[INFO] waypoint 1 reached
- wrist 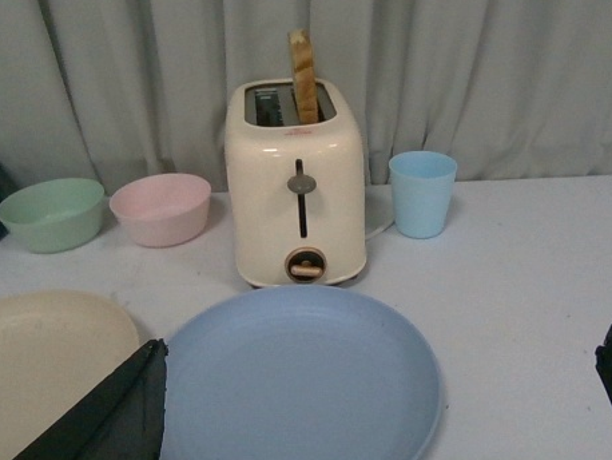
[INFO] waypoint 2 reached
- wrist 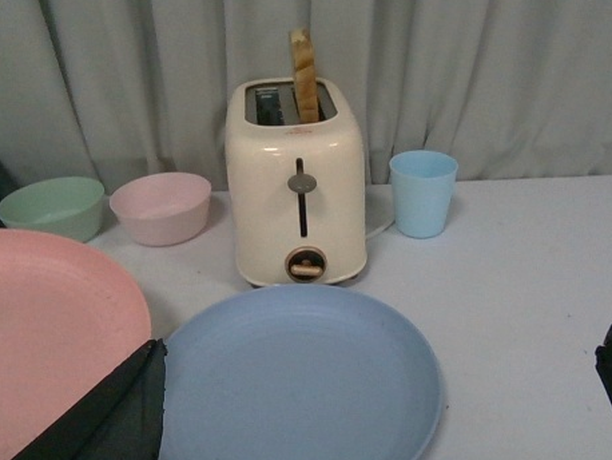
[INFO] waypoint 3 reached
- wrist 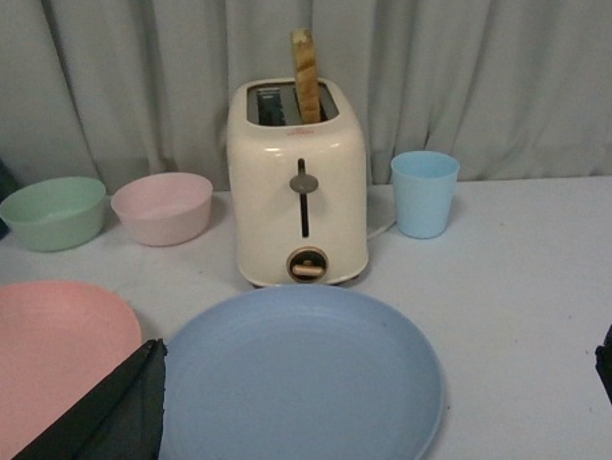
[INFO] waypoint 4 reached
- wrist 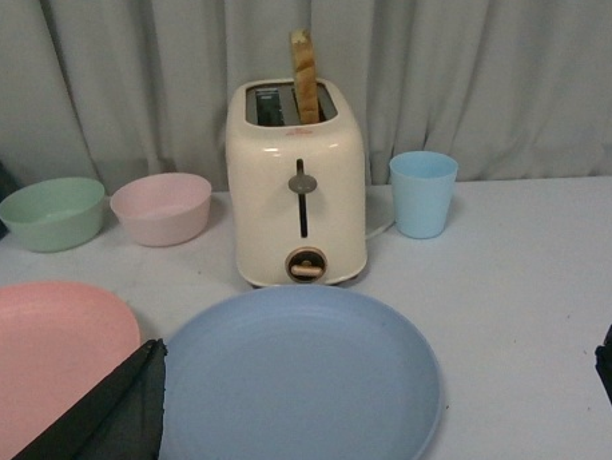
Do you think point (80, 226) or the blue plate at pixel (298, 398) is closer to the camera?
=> Pretty sure it's the blue plate at pixel (298, 398).
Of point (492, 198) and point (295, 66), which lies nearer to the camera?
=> That would be point (295, 66).
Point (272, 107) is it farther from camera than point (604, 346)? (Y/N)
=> Y
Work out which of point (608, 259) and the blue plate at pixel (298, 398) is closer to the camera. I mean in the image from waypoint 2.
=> It looks like the blue plate at pixel (298, 398) is nearer.
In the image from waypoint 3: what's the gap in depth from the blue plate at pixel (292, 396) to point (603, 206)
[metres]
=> About 0.248 m further away.
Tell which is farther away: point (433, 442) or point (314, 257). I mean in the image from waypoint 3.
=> Point (314, 257), it's more distant.
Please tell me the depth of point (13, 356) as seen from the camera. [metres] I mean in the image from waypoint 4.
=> Maybe 0.469 m.
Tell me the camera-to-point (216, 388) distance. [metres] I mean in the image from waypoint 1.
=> Point (216, 388) sits about 0.427 m away.
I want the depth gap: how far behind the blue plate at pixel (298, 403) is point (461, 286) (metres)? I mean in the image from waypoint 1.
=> About 0.124 m further away.
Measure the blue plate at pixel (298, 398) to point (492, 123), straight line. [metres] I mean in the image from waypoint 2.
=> ~0.440 m
